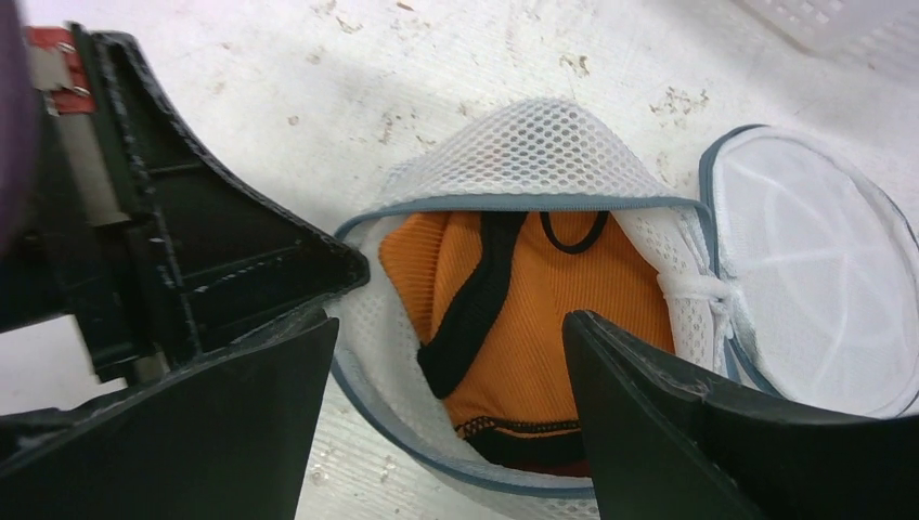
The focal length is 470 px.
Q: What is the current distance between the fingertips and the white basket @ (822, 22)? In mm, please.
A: 308
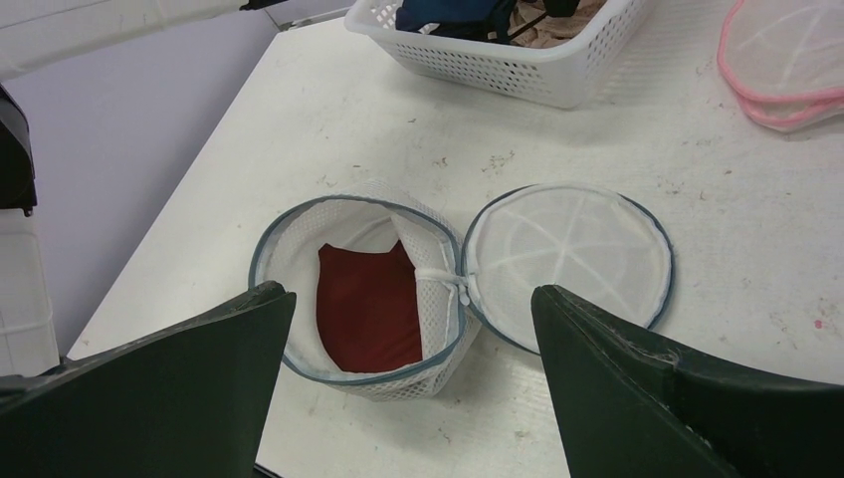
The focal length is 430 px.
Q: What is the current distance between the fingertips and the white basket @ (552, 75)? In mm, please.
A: 317
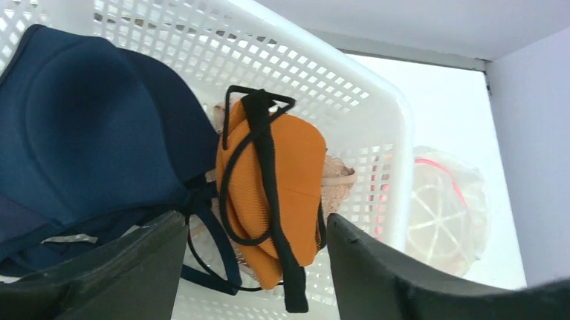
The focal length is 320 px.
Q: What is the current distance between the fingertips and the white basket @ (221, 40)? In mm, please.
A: 199
